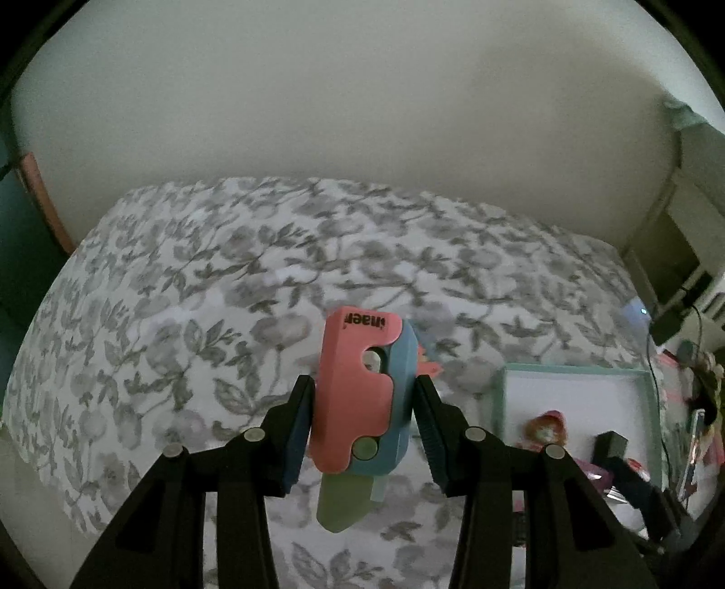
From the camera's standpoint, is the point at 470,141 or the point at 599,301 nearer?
the point at 599,301

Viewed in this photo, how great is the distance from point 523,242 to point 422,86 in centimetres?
32.3

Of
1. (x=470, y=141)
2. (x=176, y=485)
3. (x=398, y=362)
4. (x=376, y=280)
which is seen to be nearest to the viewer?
(x=176, y=485)

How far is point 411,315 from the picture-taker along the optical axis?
318mm

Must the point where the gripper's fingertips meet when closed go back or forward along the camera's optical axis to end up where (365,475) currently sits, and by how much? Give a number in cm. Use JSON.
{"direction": "back", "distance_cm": 3.7}

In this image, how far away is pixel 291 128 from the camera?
44.3cm

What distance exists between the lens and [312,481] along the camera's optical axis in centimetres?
21.6

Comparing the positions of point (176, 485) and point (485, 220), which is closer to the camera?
point (176, 485)

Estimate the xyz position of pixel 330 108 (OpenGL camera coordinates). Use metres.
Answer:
(-0.057, 0.369, -0.407)

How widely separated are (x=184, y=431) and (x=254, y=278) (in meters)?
0.203

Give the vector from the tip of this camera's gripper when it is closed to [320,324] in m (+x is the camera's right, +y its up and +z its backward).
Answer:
(-0.046, 0.020, -0.181)

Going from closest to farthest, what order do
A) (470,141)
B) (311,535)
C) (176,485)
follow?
(176,485), (311,535), (470,141)

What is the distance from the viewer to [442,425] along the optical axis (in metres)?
0.081

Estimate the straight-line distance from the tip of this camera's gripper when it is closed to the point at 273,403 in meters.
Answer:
0.165

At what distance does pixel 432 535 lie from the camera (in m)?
0.187

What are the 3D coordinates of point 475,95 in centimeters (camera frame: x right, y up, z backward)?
(19.7, 37.3, -34.3)

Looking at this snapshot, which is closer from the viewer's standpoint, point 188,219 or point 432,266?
point 432,266

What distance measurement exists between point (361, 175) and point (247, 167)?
0.835 ft

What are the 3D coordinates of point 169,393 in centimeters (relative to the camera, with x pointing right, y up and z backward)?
(-21.7, -9.4, -25.1)

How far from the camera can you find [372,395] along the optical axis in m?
0.102

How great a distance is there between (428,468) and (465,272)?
25.1 cm

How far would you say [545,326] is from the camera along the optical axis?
0.316 metres

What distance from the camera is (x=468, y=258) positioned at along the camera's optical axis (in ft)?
1.237

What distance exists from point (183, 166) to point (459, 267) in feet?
2.154

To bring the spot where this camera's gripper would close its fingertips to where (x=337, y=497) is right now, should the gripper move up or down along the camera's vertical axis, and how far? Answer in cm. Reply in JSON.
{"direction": "down", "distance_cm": 4.0}

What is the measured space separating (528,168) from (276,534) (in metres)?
0.673

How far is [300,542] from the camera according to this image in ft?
0.595
